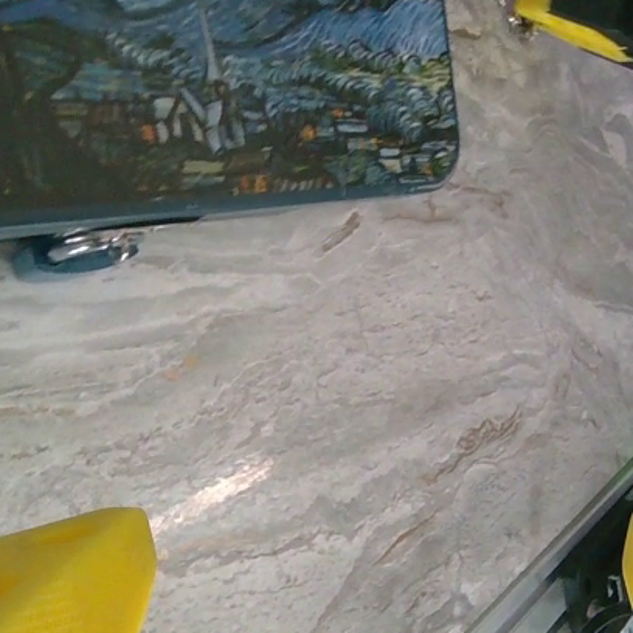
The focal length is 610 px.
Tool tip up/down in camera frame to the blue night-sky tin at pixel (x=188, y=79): Up
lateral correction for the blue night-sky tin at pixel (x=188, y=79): 3.8 cm left
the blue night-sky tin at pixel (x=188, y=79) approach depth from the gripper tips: 5.1 cm
